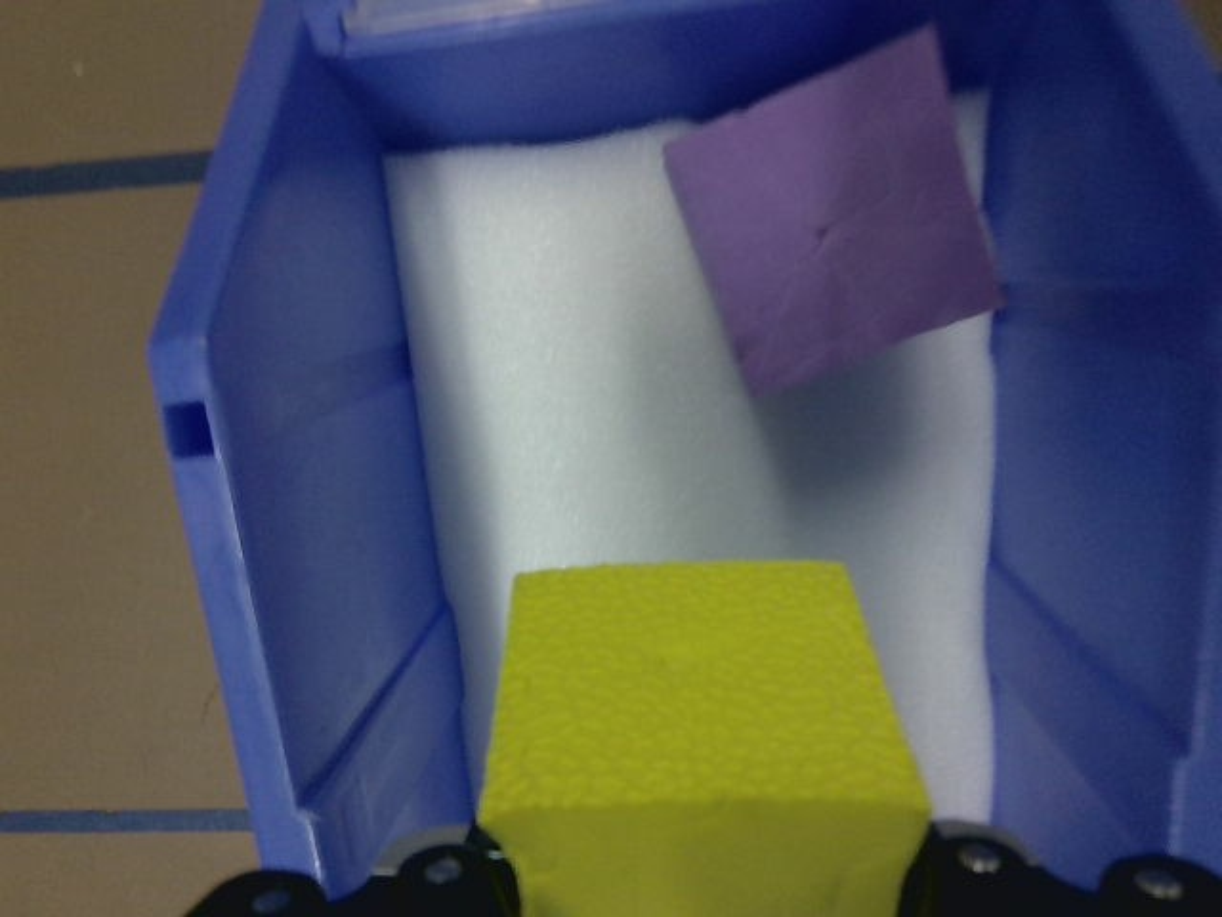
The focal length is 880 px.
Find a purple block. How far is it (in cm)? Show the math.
Position in the image: (829, 209)
Edge pixels: (704, 266), (962, 167)
Apparent span = √((962 - 704)² + (266 - 167)²) = 276 px
True span ≈ 5.8 cm
Depth = focal length · true span / apparent span = 880 · 5.8 / 276 = 18.5 cm
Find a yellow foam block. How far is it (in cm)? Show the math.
Position in the image: (701, 759)
Edge pixels: (493, 739), (902, 739)
Apparent span = 902 - 493 = 409 px
True span ≈ 5.7 cm
Depth = focal length · true span / apparent span = 880 · 5.7 / 409 = 12.3 cm
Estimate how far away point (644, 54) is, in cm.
22.1
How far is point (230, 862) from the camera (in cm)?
35.6
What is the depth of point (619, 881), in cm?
11.7
